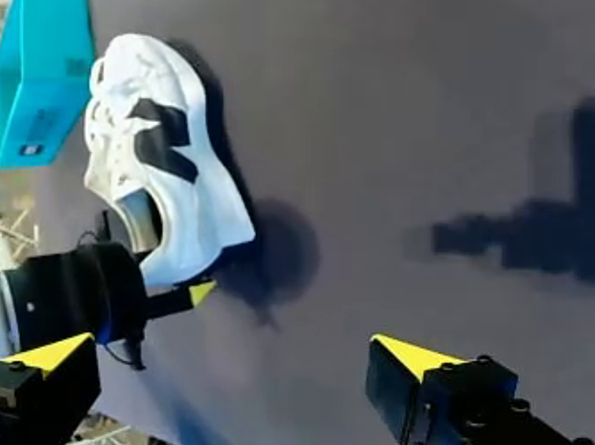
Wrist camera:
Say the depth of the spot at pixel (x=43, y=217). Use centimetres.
84.8 centimetres

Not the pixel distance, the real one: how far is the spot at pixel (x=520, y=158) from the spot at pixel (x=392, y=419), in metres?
0.197 metres

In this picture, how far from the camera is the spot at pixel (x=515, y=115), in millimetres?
215 millimetres

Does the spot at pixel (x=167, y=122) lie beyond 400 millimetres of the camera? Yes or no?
no

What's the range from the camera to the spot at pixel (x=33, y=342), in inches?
7.5 inches

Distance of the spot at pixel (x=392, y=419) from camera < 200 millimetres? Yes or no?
yes

